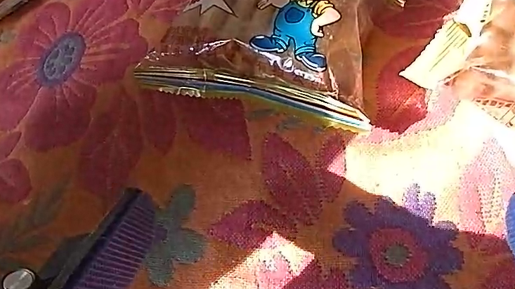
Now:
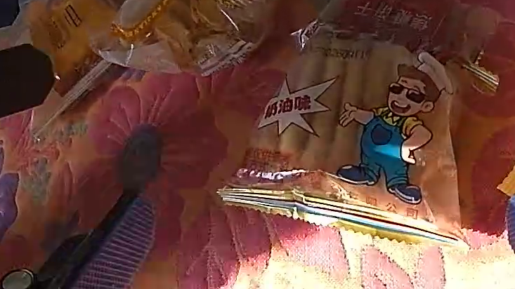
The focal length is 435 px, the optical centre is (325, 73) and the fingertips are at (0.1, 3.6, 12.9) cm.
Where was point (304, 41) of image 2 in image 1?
out of view
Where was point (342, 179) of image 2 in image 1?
[254, 48]
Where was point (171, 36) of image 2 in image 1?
out of view
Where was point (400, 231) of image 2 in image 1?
[303, 106]
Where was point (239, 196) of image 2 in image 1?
[151, 74]
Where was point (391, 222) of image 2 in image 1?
[295, 99]
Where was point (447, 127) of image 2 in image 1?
[356, 16]
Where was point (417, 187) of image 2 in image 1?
[323, 56]
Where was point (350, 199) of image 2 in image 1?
[259, 71]
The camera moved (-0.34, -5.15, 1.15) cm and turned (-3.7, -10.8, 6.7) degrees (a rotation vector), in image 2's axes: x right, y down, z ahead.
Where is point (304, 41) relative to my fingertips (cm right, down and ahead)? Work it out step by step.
In image 1: out of view, so can't triangulate
Estimated depth: about 17.9 cm
Right of the camera = (x - centre x) * depth / focal length = (304 - 325) * 17.9 / 435 = -0.9 cm
Down from the camera = (y - centre y) * depth / focal length = (41 - 73) * 17.9 / 435 = -1.3 cm
From the fingertips = (right, down, depth) - fingertips = (-0.9, -1.3, 17.9) - (0.1, 3.6, 12.9) = (-1.0, -4.9, 5.0) cm
Is that point where the fingertips would close? no
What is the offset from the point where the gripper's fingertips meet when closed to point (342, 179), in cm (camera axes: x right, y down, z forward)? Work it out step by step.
In image 1: (254, 48)
Lens distortion: small
Without the rotation = (254, 48) rotated by (3.7, 10.8, -6.7) degrees = (332, 24)
Shift in y = 24 - 179 = -155 px
Pixels from centre = 24 - 73 = -49 px
Depth = (focal length * move down - pixels from centre * move ahead) / shift = (435 * (-5.15) - (-49) * 1.15) / (-155) = (-2240.25 - (-56.35)) / (-155) = -2183.9 / (-155) = 14.1 cm
Right of the camera = (x - centre x) * depth / focal length = (342 - 325) * 14.1 / 435 = 0.6 cm
Down from the camera = (y - centre y) * depth / focal length = (179 - 73) * 14.1 / 435 = 3.4 cm
From the fingertips = (right, down, depth) - fingertips = (0.6, 3.4, 14.1) - (0.1, 3.6, 12.9) = (0.5, -0.2, 1.2) cm
Is that point where the fingertips would close? maybe
